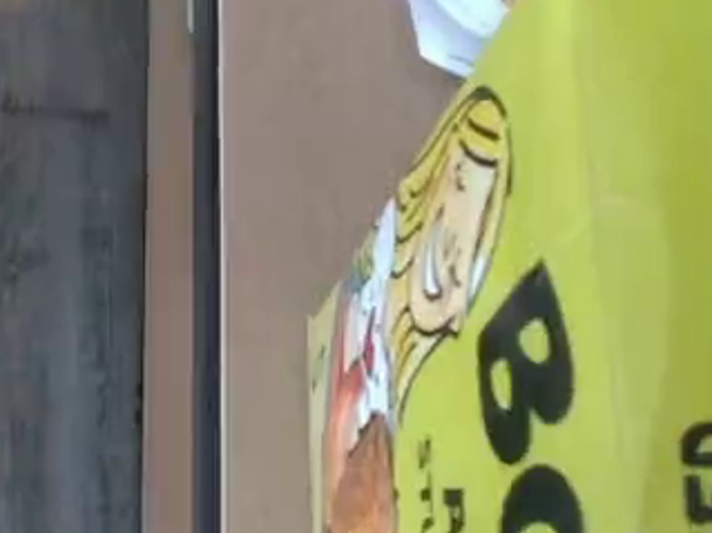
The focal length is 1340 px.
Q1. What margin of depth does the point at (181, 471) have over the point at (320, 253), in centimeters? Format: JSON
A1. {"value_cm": 63}

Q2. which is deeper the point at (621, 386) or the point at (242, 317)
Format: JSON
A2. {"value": "point at (242, 317)"}

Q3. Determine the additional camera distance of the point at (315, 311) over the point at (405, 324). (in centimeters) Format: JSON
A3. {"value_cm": 9}

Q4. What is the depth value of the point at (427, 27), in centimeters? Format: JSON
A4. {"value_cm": 32}

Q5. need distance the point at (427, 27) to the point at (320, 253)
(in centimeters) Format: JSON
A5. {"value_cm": 6}

